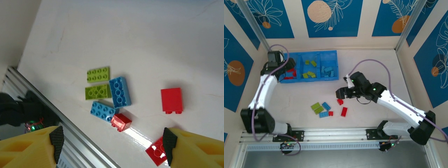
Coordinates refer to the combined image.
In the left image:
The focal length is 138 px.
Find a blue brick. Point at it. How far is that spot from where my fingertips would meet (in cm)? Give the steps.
Where the fingertips would meet: pixel (113, 133), depth ≈ 9.4 cm
Blue brick: pixel (120, 92), depth ≈ 29.0 cm
Ahead = object depth − fingertip depth = 29.0 − 9.4 = 19.6 cm
Right of the fingertips ≈ 1.8 cm
Down from the fingertips ≈ -1.6 cm
Distance = √(ahead² + right² + down²) = √(19.6² + 1.8² + (-1.6)²) = 19.7 cm
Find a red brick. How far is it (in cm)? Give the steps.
Location: (171, 100)
Edge pixels: (170, 88), (173, 111)
Size in pixels = √((173 − 170)² + (111 − 88)²) = 23 px
Physical size ≈ 3.9 cm
Depth = focal length × physical size / size in pixels = 138 × 3.9 / 23 = 23.4 cm
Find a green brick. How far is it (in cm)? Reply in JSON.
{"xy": [98, 74], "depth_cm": 33.9}
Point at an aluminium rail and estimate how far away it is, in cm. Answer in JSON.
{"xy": [70, 122], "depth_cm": 38.7}
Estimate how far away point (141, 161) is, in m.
0.274
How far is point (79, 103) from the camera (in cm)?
37.4
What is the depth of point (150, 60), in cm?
28.6
